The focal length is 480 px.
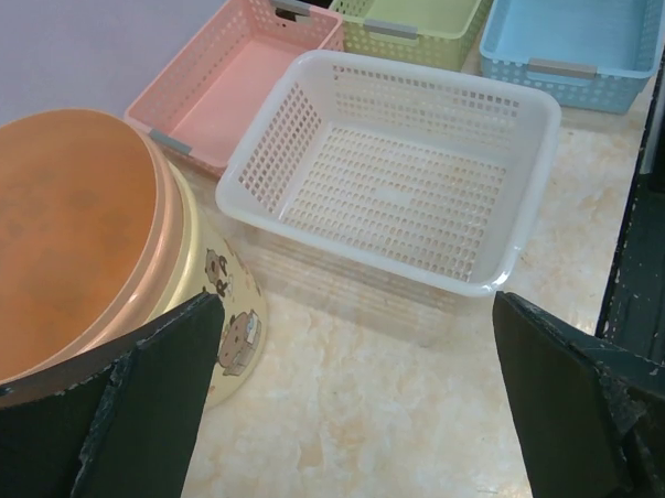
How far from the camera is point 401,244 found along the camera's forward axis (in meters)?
0.602

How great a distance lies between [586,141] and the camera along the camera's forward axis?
606 millimetres

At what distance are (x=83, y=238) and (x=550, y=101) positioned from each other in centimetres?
53.9

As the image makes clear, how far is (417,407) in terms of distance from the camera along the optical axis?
1.700 ft

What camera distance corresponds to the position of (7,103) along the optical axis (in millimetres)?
607

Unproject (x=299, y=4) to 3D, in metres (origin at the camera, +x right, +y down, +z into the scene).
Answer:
(-0.050, -0.369, 0.716)

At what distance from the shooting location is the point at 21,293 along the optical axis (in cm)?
49.0

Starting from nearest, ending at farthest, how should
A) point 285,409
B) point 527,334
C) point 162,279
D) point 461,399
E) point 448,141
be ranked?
point 527,334 → point 162,279 → point 461,399 → point 285,409 → point 448,141

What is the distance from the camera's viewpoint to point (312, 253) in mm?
626

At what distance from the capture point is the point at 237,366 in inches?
20.32

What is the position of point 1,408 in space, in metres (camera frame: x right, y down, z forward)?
(-0.042, 0.020, 0.063)

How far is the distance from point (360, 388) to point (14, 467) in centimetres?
50.0

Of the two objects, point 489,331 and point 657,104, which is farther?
point 657,104

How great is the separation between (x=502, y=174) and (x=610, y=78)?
0.556ft

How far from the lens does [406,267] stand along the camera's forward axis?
0.480 metres

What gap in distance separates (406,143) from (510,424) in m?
0.386

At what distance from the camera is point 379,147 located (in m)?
0.675

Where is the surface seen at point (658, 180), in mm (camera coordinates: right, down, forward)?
(395, -84, 553)

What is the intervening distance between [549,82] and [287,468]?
0.569 metres

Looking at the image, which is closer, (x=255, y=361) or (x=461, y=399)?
(x=461, y=399)

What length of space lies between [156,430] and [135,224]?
466 millimetres

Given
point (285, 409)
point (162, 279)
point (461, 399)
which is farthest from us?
point (285, 409)

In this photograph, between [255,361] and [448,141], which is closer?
[255,361]
